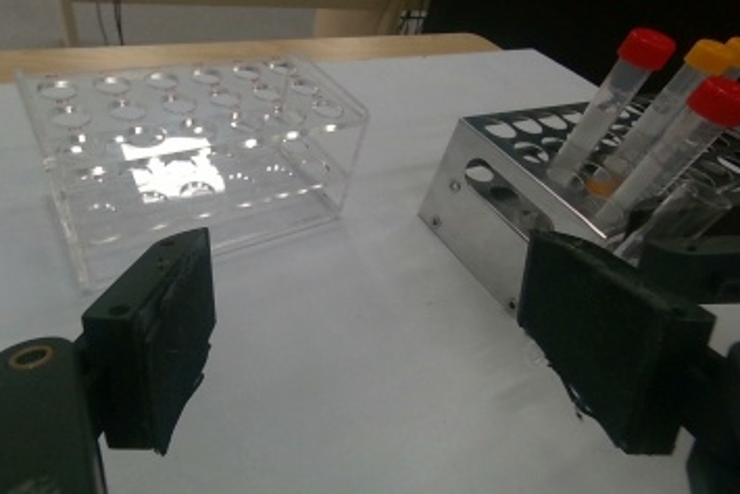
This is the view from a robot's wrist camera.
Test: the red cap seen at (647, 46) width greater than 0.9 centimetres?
yes

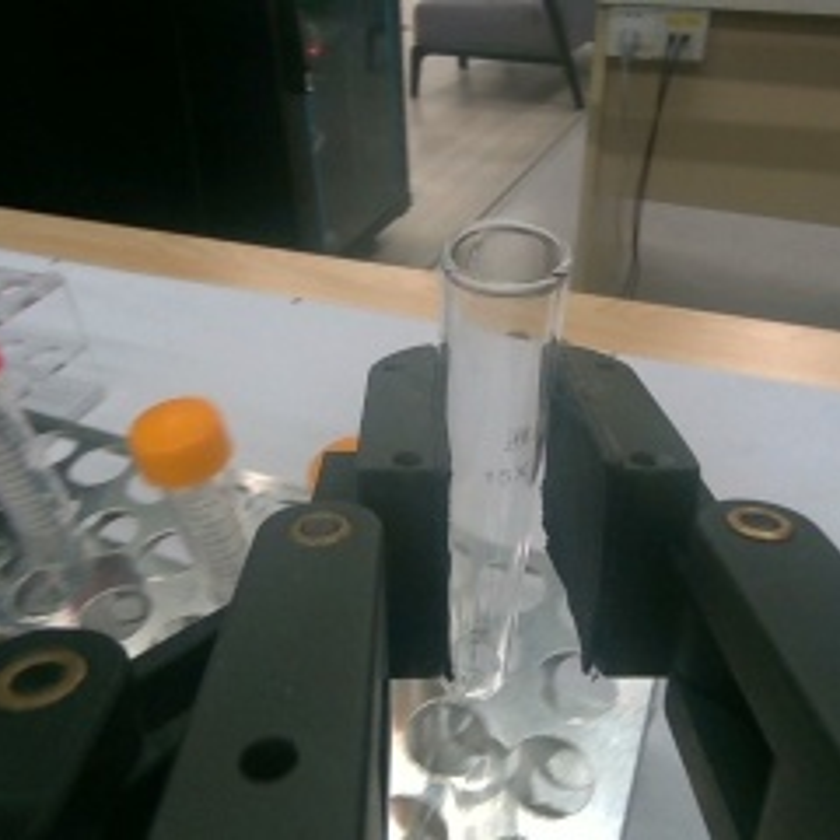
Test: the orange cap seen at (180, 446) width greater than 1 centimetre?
yes

